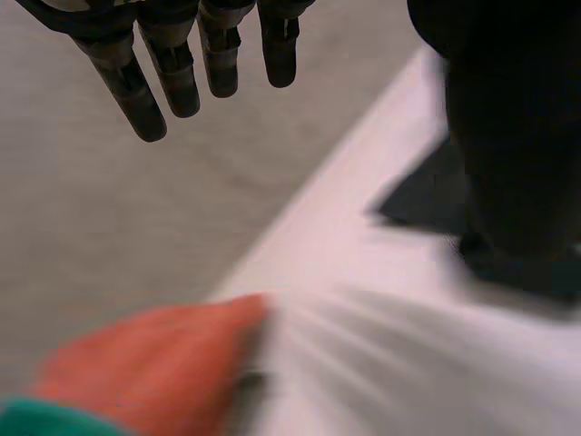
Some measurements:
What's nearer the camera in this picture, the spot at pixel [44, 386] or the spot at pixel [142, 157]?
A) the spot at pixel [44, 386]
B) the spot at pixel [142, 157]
A
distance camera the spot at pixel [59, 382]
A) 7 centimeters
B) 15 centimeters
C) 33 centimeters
C
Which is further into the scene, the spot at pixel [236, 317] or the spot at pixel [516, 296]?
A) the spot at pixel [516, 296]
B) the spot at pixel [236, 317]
B
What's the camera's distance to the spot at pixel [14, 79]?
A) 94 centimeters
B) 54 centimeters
B
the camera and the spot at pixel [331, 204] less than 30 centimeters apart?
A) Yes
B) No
B
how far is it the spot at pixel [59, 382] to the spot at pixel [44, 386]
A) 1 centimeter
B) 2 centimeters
B
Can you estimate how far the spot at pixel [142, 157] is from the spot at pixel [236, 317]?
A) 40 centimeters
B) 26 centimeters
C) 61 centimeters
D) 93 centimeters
A
